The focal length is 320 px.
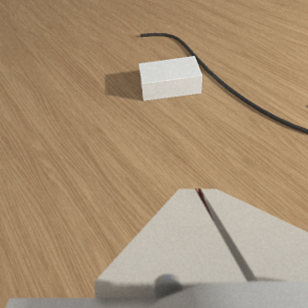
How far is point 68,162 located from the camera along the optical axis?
12.29 inches

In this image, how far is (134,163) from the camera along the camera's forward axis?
305 mm

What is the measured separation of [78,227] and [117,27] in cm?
36.0

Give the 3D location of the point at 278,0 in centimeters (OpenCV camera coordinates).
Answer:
(20.0, -24.9, 52.9)

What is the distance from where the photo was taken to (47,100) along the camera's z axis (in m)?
0.385

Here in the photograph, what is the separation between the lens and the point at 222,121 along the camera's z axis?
1.112 ft

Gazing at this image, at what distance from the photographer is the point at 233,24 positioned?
48.5 centimetres

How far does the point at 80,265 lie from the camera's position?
238 millimetres

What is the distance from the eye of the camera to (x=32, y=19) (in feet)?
1.813

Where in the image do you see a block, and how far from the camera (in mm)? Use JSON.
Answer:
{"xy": [170, 78], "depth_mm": 357}

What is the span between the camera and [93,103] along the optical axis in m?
0.375

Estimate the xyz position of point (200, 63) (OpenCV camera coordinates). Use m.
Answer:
(0.060, -0.117, 0.411)
